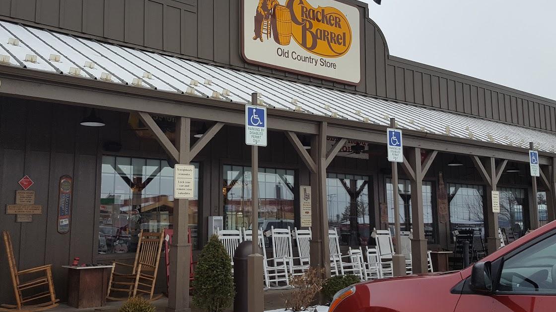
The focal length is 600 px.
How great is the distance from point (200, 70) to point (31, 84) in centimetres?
420

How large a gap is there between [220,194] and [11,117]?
439cm

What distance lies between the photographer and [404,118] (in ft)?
44.1

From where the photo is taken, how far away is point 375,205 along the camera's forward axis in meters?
15.6

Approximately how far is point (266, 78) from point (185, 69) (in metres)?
2.50

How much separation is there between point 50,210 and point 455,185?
1251cm

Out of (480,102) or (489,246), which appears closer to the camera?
(489,246)

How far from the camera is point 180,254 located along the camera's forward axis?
8.19 metres

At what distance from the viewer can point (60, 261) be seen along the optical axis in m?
9.81

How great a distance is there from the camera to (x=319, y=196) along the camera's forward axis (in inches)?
410

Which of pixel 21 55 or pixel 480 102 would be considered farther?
pixel 480 102

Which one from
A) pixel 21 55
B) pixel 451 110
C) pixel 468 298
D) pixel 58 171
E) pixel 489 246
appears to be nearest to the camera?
pixel 468 298

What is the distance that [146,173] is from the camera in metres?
11.2

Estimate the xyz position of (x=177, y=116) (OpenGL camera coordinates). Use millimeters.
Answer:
(-1429, 571, -8446)

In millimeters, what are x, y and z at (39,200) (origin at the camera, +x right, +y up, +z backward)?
(-3898, -735, -9659)

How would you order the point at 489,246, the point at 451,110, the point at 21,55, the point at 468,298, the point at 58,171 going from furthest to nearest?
the point at 451,110
the point at 489,246
the point at 58,171
the point at 21,55
the point at 468,298

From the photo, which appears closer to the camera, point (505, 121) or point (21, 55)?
point (21, 55)

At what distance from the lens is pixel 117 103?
311 inches

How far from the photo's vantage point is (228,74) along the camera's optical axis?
11.7 meters

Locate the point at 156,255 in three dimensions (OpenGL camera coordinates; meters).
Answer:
(-2.13, -1.74, -10.42)

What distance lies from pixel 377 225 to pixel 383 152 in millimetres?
1951

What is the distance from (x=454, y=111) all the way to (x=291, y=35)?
280 inches

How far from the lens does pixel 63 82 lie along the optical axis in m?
7.44
